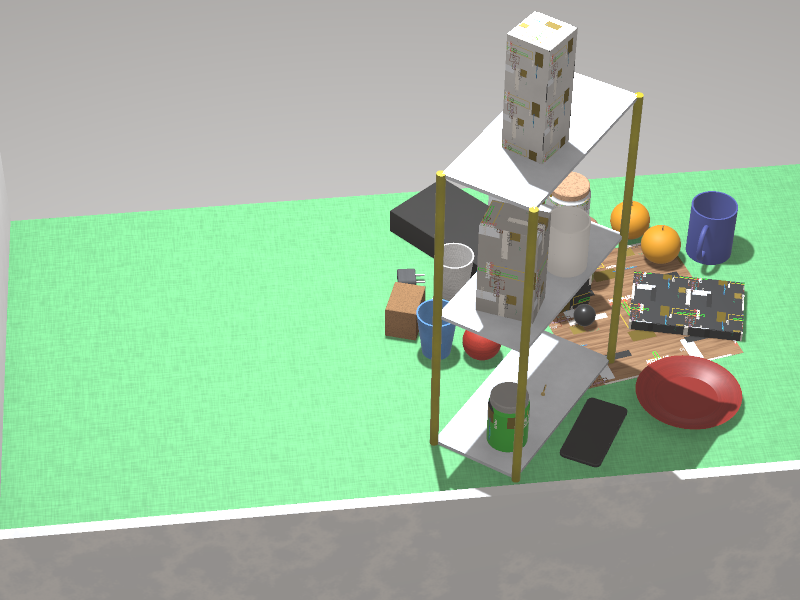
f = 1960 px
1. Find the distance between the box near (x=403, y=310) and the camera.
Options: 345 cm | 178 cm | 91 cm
345 cm
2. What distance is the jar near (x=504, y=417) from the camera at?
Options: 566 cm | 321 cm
321 cm
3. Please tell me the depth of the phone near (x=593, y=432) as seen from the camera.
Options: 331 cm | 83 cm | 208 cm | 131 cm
331 cm
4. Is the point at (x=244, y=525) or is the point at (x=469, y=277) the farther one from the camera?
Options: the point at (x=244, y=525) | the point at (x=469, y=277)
the point at (x=469, y=277)
